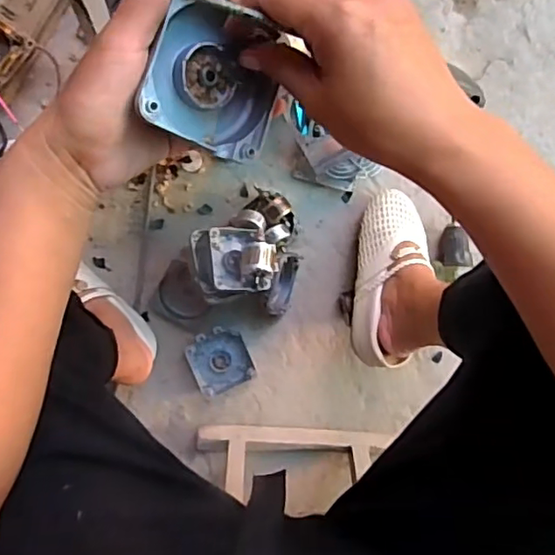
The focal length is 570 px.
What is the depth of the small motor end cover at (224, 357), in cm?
82.9
